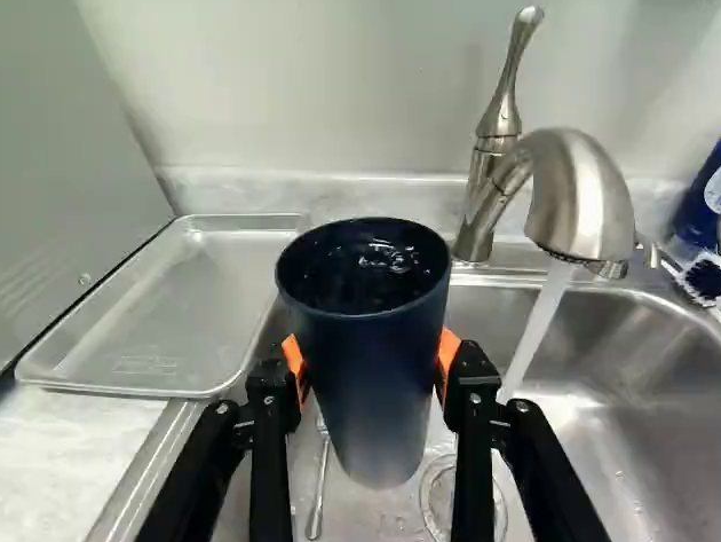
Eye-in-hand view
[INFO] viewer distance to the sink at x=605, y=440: 0.38m.
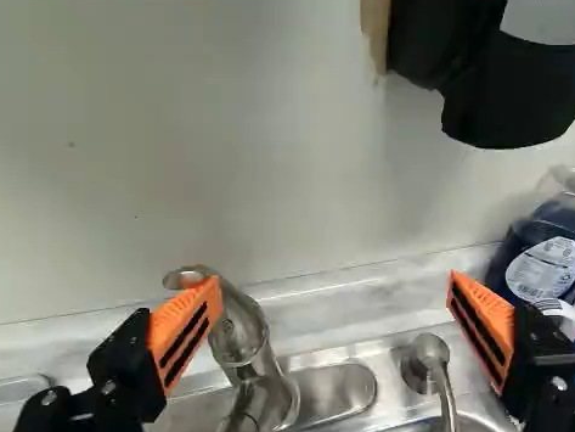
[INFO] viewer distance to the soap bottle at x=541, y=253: 0.28m.
